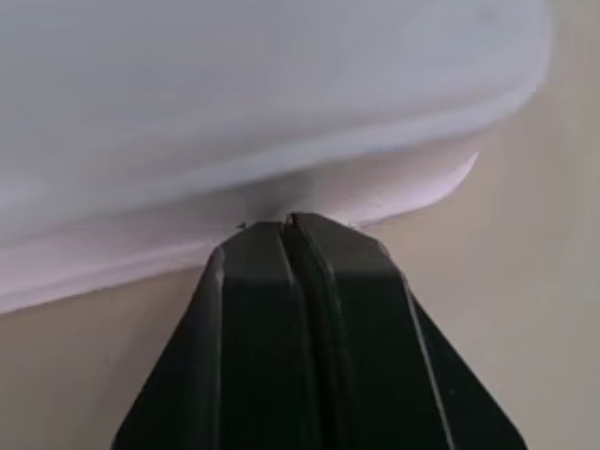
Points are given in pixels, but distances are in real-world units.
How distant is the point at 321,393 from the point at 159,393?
0.042 ft

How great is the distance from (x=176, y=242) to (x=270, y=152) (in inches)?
0.61

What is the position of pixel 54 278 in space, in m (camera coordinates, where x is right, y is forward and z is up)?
(-0.028, 0.095, -0.006)

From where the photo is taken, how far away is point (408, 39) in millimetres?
98

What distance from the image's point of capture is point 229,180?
87mm

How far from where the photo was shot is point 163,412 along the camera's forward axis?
64 mm

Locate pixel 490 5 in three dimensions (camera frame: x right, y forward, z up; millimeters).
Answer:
(23, 104, 27)

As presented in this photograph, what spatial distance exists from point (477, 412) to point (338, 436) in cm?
1.2

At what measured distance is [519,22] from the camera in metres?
0.106

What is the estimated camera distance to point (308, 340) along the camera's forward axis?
2.67 inches

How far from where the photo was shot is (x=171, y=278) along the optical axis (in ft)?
0.325

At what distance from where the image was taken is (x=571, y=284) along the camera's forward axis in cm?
11.1

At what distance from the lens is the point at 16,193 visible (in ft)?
0.275

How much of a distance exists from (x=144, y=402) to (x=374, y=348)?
0.061ft

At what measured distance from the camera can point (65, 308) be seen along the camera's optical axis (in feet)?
0.323

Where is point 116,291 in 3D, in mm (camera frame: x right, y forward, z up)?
(-22, 99, -8)
